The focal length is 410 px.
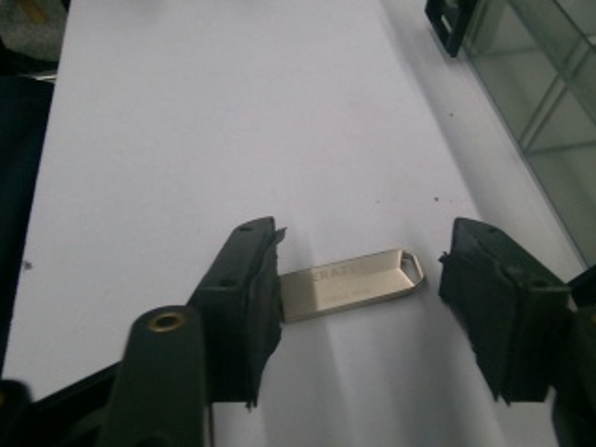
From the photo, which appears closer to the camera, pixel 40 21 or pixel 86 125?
pixel 86 125

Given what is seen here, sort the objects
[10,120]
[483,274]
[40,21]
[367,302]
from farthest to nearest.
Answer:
[40,21] → [10,120] → [367,302] → [483,274]

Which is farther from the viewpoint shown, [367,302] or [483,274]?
[367,302]

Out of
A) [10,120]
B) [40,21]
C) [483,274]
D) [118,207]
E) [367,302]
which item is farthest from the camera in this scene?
[40,21]

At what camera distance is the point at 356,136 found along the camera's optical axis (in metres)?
0.137

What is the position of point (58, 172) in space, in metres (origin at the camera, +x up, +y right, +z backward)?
(0.017, -0.077, -0.136)

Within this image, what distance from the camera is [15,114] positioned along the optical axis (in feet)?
0.703

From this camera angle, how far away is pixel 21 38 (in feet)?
4.392

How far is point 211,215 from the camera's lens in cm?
12.5

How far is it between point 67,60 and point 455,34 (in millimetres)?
147

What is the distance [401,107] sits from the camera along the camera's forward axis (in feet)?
0.468

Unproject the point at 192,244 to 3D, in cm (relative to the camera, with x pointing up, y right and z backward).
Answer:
(-0.6, -3.0, -12.0)

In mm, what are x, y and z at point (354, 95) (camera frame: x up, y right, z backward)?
(47, 21, -146)

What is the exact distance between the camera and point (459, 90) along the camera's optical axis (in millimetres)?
145

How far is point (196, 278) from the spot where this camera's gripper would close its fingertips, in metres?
0.046

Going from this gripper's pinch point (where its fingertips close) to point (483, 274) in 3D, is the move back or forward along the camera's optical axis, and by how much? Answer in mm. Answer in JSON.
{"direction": "back", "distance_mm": 37}

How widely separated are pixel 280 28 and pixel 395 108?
63 mm

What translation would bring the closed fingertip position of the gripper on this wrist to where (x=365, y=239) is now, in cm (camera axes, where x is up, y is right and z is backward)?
(0.2, 0.3, -0.6)

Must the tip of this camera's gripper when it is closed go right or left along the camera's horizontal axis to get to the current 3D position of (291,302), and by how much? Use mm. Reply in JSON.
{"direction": "left", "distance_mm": 19}

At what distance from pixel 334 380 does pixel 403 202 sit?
0.184ft

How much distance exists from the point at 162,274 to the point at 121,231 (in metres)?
0.020

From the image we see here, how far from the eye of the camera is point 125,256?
4.70 inches

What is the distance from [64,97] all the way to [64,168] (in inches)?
1.34

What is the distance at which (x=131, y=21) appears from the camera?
0.573ft

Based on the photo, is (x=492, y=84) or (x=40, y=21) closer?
(x=492, y=84)

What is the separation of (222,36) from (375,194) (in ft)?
0.317

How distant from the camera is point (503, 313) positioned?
0.219 feet
